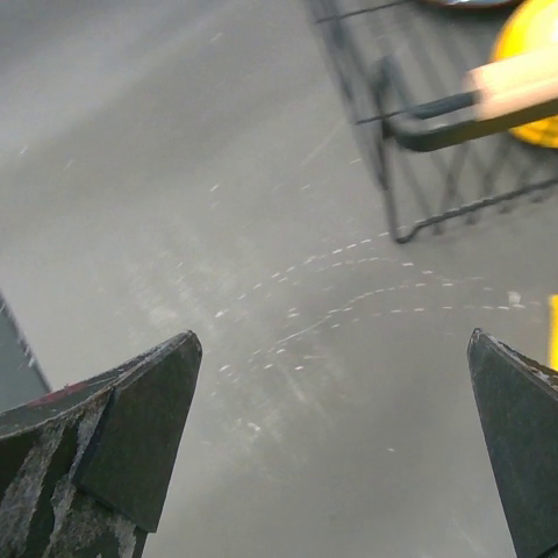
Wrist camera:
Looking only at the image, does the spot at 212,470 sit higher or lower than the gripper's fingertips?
Lower.
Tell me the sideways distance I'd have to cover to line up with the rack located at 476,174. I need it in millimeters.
Right 110 millimeters.
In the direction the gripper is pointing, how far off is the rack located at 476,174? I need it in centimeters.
22.0 centimeters.
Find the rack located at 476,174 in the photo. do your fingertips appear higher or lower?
Lower.
